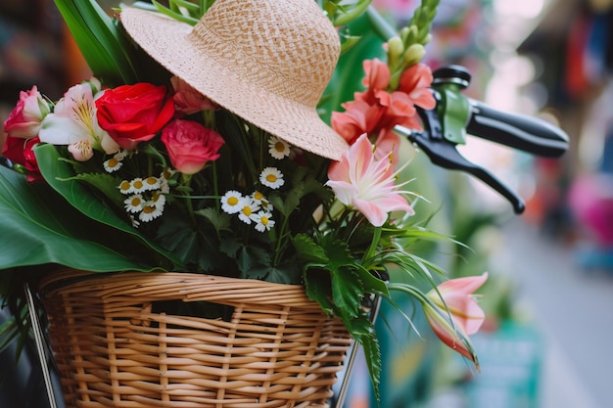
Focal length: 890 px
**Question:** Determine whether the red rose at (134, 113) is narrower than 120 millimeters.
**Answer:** yes

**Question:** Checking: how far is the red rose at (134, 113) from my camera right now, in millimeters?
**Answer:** 978 millimeters

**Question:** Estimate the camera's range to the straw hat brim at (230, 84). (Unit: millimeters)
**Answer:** 1014 millimeters

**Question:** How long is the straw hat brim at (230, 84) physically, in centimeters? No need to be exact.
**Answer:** 30 centimeters

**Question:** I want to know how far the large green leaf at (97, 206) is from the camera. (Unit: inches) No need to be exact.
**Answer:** 39 inches

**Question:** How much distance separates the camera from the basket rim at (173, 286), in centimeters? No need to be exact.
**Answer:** 97 centimeters

